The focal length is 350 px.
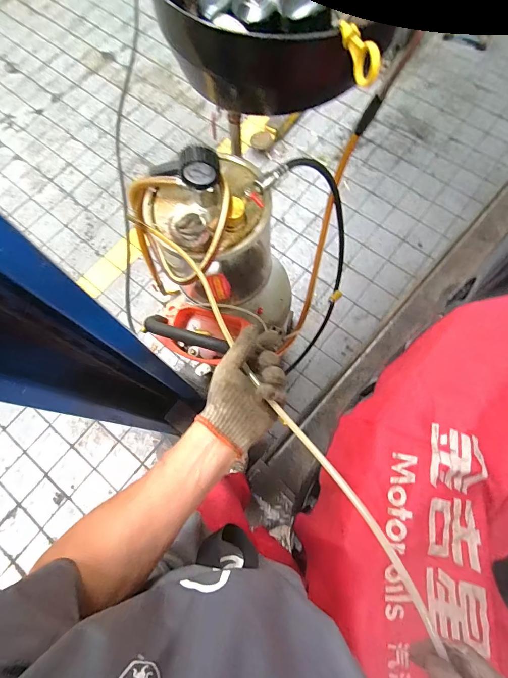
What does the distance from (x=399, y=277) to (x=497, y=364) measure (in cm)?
116.1

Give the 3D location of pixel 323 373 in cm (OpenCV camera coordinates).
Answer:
(33.2, 16.3, 165.6)

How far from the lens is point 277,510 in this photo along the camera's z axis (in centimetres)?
133.2

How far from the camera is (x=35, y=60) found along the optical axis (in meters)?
2.02

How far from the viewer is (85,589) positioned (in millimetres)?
321

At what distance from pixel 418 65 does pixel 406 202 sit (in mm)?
647

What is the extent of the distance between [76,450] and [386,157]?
2.11m

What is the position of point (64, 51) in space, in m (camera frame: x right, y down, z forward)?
(-1.083, -1.648, 1.983)

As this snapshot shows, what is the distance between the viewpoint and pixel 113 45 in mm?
2003

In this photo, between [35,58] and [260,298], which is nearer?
[260,298]

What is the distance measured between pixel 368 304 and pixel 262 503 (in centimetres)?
106.0

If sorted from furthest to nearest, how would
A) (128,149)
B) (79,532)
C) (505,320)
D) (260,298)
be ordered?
(128,149)
(260,298)
(505,320)
(79,532)

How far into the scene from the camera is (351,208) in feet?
5.71

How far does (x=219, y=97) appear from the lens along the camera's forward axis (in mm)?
574

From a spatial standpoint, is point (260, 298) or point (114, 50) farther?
point (114, 50)

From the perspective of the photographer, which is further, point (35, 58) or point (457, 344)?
point (35, 58)

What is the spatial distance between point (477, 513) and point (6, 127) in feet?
9.27

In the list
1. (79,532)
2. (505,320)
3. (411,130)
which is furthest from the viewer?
(411,130)

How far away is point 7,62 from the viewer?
2039 millimetres

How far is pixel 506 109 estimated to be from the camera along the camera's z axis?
65.15 inches

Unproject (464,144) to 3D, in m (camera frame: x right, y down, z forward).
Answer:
(1.058, -0.974, 1.737)

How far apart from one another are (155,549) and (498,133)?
2206mm

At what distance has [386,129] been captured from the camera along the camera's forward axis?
179.1cm
